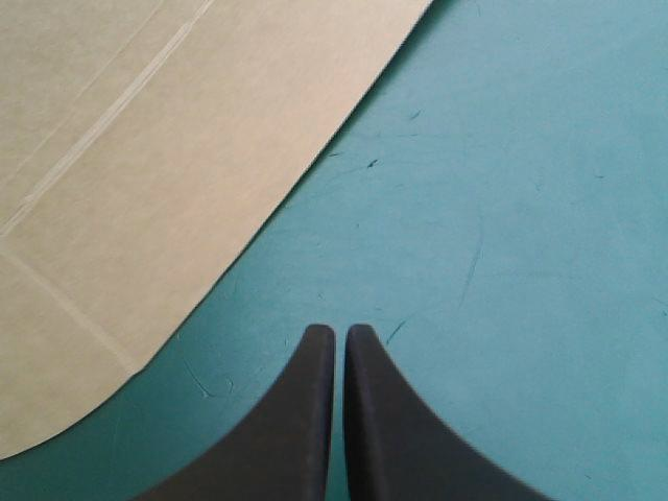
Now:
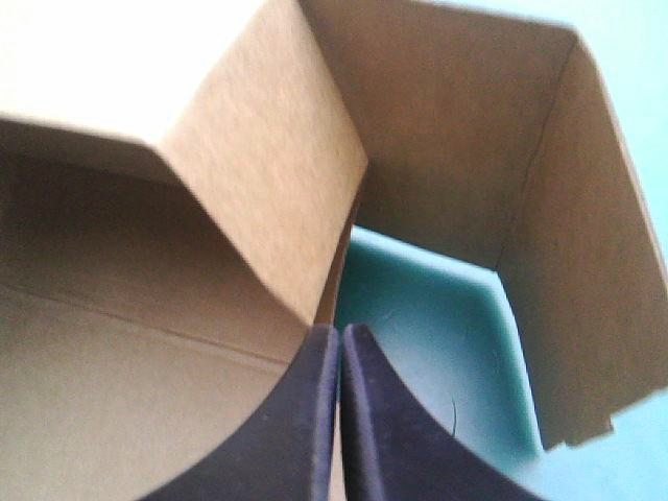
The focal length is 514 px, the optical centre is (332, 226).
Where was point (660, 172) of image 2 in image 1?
out of view
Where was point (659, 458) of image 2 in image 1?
out of view
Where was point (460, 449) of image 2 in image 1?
on the gripper
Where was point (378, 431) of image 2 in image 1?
on the gripper
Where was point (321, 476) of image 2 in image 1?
on the gripper
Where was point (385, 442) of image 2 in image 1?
on the gripper
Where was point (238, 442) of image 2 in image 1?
on the gripper
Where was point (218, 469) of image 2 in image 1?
on the gripper
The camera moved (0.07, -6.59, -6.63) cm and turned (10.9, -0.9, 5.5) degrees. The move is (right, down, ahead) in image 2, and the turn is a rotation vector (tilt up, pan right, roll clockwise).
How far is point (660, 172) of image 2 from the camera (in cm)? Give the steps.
Same point in image 1: out of view, so can't triangulate
Depth by eye ≈ 35.5 cm
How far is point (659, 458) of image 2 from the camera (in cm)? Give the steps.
Same point in image 1: out of view, so can't triangulate
Depth by eye ≈ 27.0 cm
